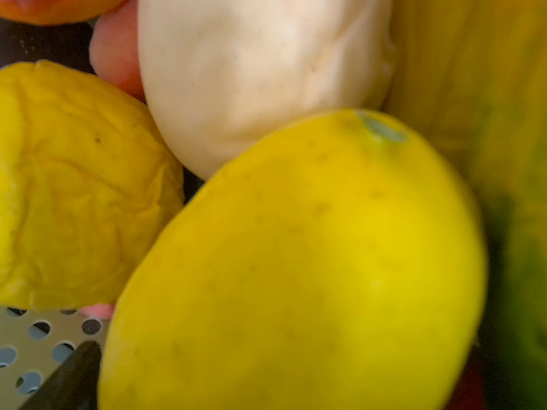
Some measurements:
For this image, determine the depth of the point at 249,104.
0.061 metres.
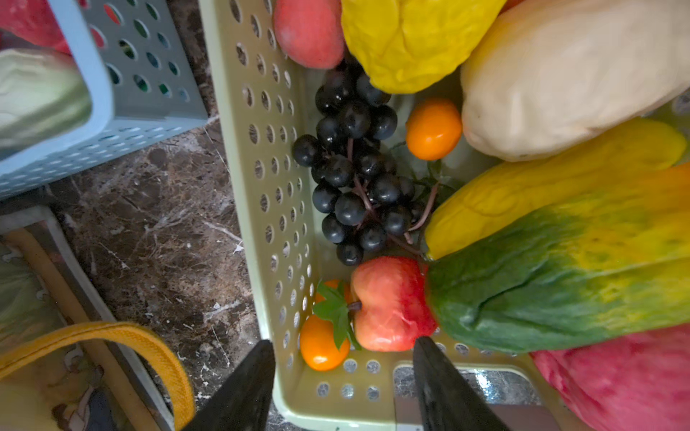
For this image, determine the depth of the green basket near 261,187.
0.114 metres.
